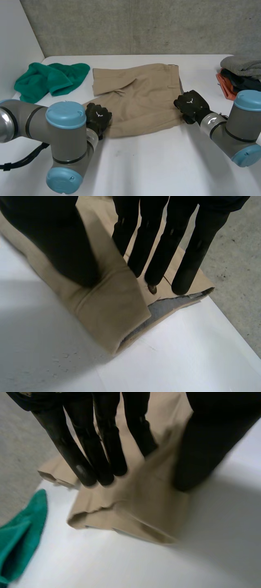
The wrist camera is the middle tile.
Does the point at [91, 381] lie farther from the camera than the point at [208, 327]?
nope

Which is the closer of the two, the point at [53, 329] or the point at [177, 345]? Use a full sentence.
Checking the point at [53, 329] against the point at [177, 345], the one with less depth is the point at [53, 329].

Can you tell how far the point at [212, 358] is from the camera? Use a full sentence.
Relative to the camera, the point at [212, 358] sits at a depth of 235 millimeters.

